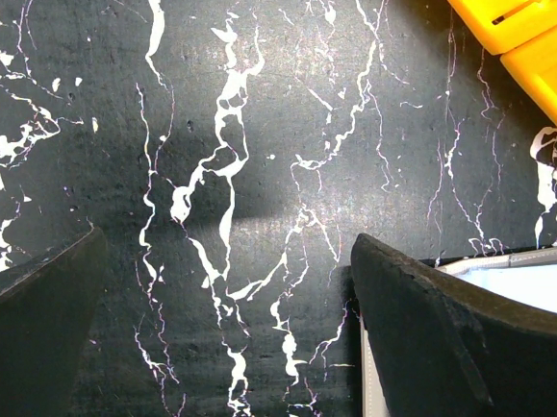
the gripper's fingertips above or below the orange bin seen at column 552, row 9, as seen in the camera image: below
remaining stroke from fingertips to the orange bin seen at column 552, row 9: 3.7 inches
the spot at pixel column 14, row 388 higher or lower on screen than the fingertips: lower
